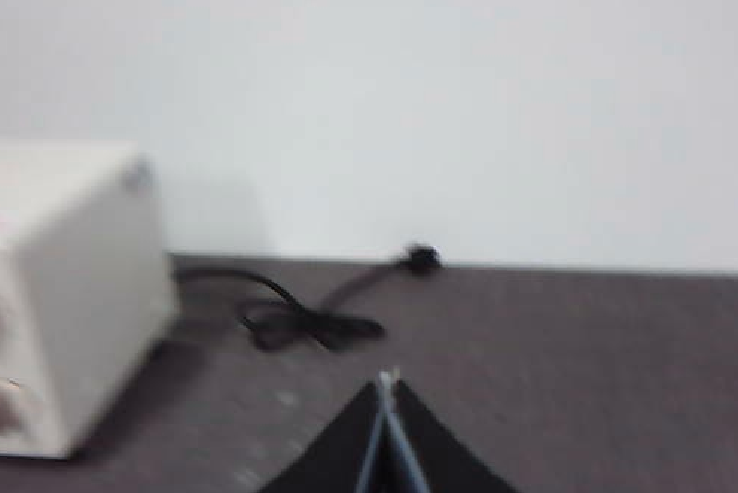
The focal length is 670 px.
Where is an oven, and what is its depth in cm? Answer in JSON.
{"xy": [27, 292], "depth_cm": 43.1}
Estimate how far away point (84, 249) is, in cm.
49.2
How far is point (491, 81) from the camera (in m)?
0.704
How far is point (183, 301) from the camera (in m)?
0.733
